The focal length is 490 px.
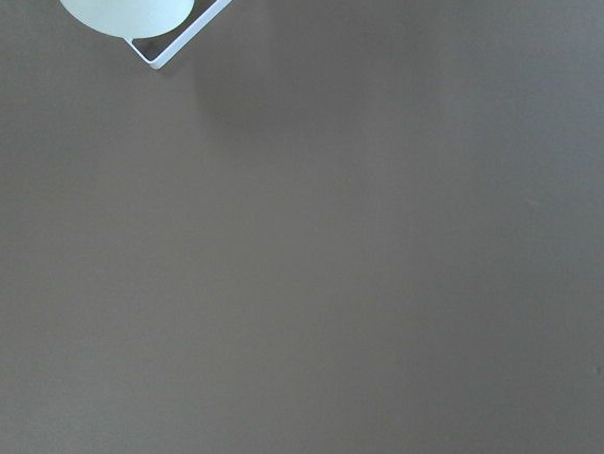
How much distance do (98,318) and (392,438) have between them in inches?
8.95

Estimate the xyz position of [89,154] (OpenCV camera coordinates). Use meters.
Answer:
(-0.151, -0.051, 0.350)

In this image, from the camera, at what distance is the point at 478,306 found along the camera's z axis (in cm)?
35.7

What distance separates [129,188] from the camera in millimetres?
350

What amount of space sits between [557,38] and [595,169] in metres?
0.101

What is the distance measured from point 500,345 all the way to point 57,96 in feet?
1.201

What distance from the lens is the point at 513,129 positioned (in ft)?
1.191

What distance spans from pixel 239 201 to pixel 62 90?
149 millimetres

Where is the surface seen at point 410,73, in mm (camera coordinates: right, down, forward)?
(79, -112, 362)

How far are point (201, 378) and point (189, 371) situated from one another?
10 mm

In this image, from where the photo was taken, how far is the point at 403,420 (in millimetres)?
352

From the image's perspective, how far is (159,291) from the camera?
1.138ft

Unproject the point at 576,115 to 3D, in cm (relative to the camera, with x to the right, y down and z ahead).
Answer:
(20.3, -8.2, 36.6)

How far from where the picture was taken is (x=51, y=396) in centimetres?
34.1

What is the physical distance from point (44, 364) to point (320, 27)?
0.311 meters

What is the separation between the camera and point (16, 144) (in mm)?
348

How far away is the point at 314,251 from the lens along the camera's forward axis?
1.158 ft

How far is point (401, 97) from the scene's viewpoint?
361 mm
